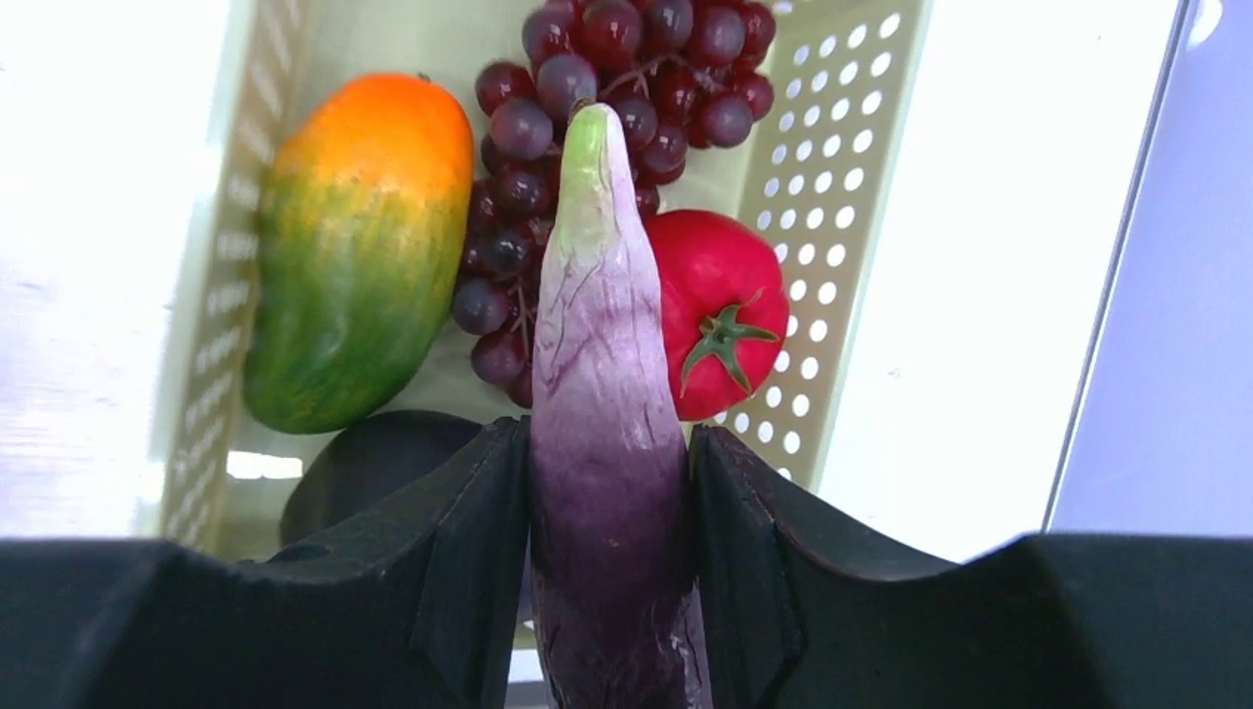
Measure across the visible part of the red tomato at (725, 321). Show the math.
Actual size ≈ 7.3 cm
Edge pixels: (708, 211), (738, 402)
Size in the image = √((738 - 708)² + (402 - 211)²) = 193 px
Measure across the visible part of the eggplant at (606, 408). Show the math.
Actual size ≈ 2.6 cm
Edge pixels: (532, 414), (672, 403)
Size in the image = √((672 - 532)² + (414 - 403)²) = 140 px
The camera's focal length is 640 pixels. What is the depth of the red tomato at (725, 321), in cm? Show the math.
Distance from the camera = focal length · actual size / size in the image = 640 · 7.3 / 193 = 24.2 cm
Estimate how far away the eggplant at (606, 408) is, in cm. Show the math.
Distance from the camera = focal length · actual size / size in the image = 640 · 2.6 / 140 = 11.9 cm
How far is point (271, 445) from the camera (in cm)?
23.7
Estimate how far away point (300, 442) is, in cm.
24.1
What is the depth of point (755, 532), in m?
0.08
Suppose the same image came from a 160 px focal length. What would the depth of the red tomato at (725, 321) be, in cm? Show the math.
Distance from the camera = focal length · actual size / size in the image = 160 · 7.3 / 193 = 6.1 cm
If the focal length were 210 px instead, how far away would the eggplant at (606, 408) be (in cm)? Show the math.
Distance from the camera = focal length · actual size / size in the image = 210 · 2.6 / 140 = 3.9 cm
